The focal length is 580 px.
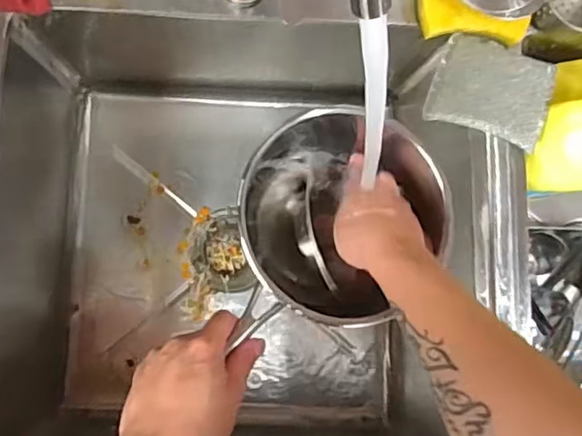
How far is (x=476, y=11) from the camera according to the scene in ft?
1.74

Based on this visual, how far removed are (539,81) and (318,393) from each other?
48.2cm

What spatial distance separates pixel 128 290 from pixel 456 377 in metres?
0.51

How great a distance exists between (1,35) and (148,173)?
1.003 feet

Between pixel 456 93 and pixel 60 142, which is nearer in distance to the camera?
pixel 456 93

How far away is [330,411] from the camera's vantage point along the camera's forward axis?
31.69 inches

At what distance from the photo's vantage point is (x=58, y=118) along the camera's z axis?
73.1 cm

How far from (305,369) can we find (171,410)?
404 mm

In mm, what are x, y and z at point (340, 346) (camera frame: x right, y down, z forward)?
(63, 168, 808)

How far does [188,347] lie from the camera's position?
1.470 ft

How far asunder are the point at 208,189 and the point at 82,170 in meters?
0.17

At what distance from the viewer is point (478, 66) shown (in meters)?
0.55

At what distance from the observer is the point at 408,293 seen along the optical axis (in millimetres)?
455

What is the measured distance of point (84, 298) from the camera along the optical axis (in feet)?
2.56

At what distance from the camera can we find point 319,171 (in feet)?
1.85

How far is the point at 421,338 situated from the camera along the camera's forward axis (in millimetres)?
431

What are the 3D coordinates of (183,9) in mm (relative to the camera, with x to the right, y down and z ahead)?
(-105, -204, 538)

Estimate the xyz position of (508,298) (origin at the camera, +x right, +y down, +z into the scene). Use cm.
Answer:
(19.4, 7.0, 55.0)

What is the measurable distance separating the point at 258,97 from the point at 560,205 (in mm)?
458
